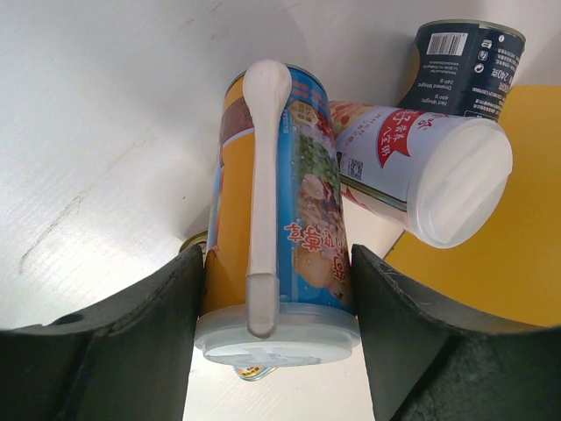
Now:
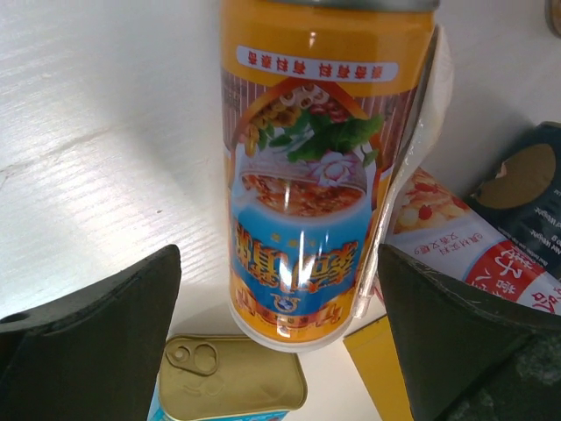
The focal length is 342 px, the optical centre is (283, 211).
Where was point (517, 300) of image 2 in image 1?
[409, 130]
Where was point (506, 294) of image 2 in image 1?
[402, 132]
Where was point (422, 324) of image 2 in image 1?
on the gripper
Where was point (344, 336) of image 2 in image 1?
hidden
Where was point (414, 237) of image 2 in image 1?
[340, 134]
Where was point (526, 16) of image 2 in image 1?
out of view
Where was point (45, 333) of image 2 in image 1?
on the gripper
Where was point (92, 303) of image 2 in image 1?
on the gripper
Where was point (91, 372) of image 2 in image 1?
on the gripper
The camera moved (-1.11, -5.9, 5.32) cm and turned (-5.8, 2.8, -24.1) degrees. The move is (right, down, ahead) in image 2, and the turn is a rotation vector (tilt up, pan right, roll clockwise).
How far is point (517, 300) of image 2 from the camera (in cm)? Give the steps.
Same point in image 1: (409, 130)
Lens distortion: small
Corrected for the turn = (409, 130) rotated by (5.8, -2.8, 24.1) degrees = (422, 151)
Shift in y = 151 - 300 = -149 px
Pixels from centre = 151 - 211 = -60 px
Depth = (focal length * move down - pixels from centre * move ahead) / shift = (342 * (-5.9) - (-60) * 5.32) / (-149) = (-2017.8 - (-319.2)) / (-149) = -1698.6 / (-149) = 11.4 cm
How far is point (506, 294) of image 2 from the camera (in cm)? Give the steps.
Same point in image 1: (402, 132)
Lens distortion: small
Corrected for the turn = (402, 132) rotated by (5.8, -2.8, 24.1) degrees = (415, 150)
Shift in y = 150 - 294 = -144 px
Pixels from centre = 150 - 211 = -61 px
Depth = (focal length * move down - pixels from centre * move ahead) / shift = (342 * (-5.9) - (-61) * 5.32) / (-144) = (-2017.8 - (-324.52)) / (-144) = -1693.28 / (-144) = 11.8 cm
